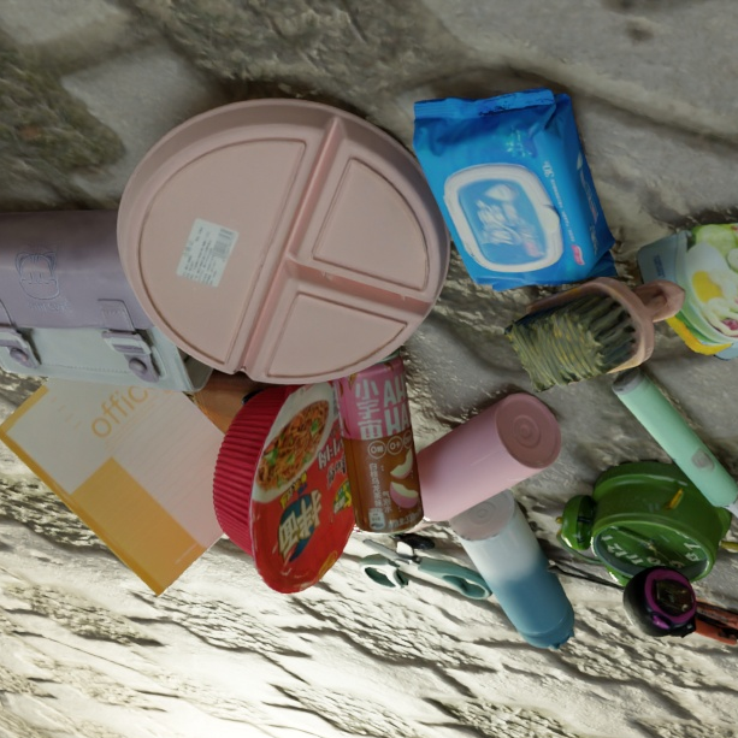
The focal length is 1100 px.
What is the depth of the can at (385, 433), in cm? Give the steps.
Opposite edges: (369, 367), (390, 534)
Actual span parallel to the image plane ≈ 13.5 cm
Span in pixels = √((390 − 369)² + (534 − 367)²) = 168 px
Depth = focal length × actual span ÷ span in pixels = 1100 × 13.5 ÷ 168 = 88.4 cm
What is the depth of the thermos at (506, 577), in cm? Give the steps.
Opposite edges: (477, 504), (562, 643)
Actual span parallel to the image plane ≈ 15.7 cm
Span in pixels = √((562 − 477)² + (643 − 504)²) = 163 px
Depth = focal length × actual span ÷ span in pixels = 1100 × 15.7 ÷ 163 = 106.0 cm
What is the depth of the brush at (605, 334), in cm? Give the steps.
Opposite edges: (519, 359), (684, 294)
Actual span parallel to the image plane ≈ 11.5 cm
Span in pixels = √((684 − 519)² + (359 − 294)²) = 177 px
Depth = focal length × actual span ÷ span in pixels = 1100 × 11.5 ÷ 177 = 71.5 cm
